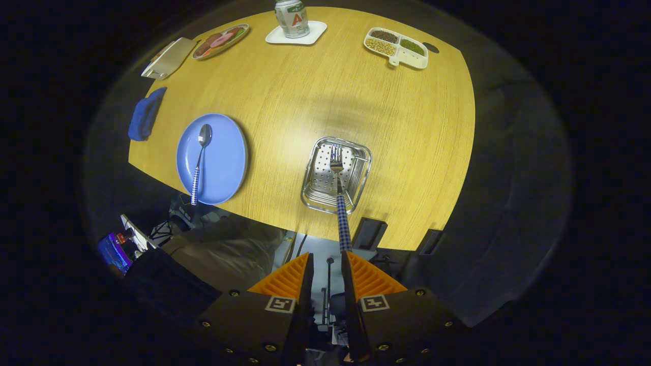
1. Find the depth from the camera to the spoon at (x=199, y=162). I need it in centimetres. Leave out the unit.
28.0
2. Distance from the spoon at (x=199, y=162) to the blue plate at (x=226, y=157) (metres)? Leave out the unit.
0.075
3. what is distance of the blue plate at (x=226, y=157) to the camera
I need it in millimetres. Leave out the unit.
289
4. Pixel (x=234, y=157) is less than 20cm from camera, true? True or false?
false
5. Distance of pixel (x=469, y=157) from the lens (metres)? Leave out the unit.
0.287
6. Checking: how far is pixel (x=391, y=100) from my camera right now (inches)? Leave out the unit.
10.7
